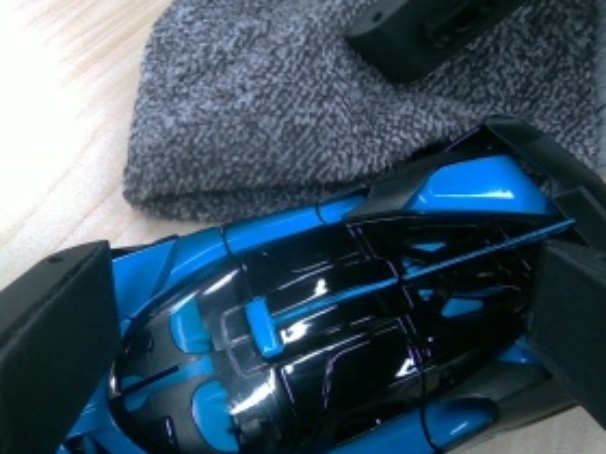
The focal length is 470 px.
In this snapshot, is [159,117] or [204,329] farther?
[159,117]

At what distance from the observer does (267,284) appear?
9.4 centimetres

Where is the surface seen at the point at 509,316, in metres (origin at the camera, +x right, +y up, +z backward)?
(0.043, -0.019, -0.101)

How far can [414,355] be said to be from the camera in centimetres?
9.0

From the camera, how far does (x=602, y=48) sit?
0.444ft

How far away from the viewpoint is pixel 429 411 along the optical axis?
0.296 ft

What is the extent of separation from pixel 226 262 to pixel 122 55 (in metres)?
0.117

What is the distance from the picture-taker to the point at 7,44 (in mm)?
176

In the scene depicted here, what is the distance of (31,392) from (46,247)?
82mm

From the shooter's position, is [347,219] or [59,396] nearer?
[59,396]

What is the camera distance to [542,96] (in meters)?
0.140

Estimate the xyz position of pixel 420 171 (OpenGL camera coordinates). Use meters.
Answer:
(0.030, 0.014, -0.121)

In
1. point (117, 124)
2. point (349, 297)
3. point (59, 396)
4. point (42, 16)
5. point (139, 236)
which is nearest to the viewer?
point (59, 396)

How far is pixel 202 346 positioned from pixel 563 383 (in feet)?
0.215

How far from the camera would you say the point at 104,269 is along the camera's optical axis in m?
0.082

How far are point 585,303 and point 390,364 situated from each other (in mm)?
34

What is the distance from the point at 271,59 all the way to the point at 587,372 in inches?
3.96

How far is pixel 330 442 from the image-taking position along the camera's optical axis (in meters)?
0.086

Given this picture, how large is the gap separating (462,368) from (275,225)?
5.1 cm

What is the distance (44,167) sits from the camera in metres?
0.145

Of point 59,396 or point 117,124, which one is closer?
point 59,396

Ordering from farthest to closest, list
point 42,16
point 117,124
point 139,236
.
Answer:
point 42,16 > point 117,124 > point 139,236

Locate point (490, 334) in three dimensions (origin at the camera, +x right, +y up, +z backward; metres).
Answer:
(0.038, -0.022, -0.098)
